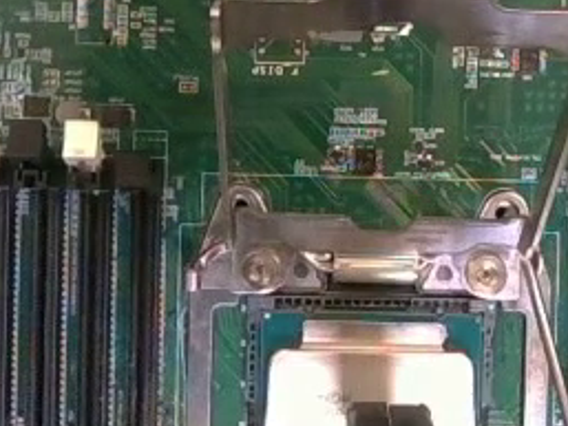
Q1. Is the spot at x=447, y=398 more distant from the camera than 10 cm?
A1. Yes.

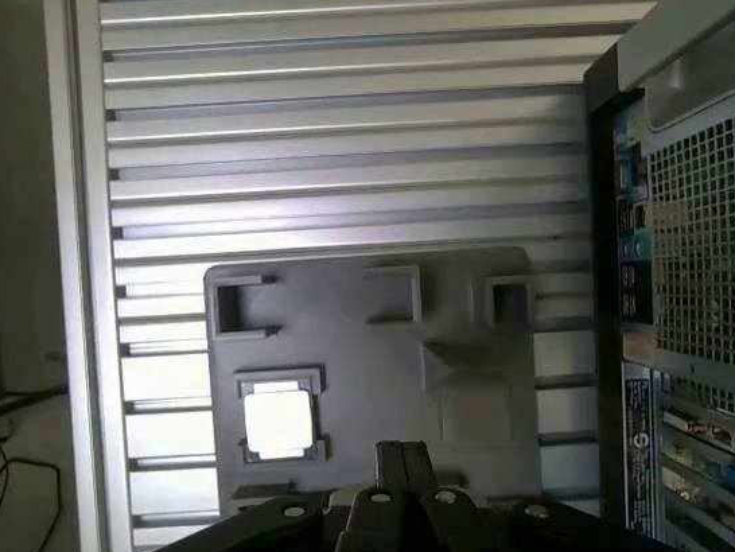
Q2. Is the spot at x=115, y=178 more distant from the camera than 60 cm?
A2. No.

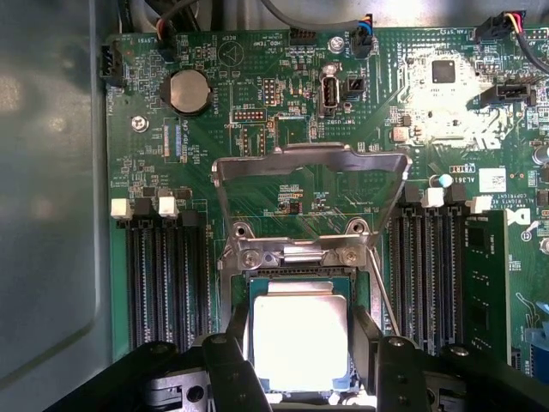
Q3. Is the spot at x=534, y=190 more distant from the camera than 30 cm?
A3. No.

